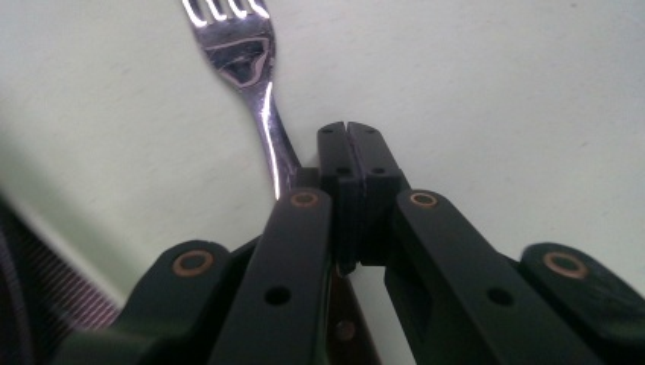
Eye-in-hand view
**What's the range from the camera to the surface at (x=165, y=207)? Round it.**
10cm

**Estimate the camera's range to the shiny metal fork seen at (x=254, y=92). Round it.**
11cm

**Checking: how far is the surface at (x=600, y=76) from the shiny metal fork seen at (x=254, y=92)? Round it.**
13cm

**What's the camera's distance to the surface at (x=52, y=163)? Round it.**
10cm

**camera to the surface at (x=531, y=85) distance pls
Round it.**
12cm

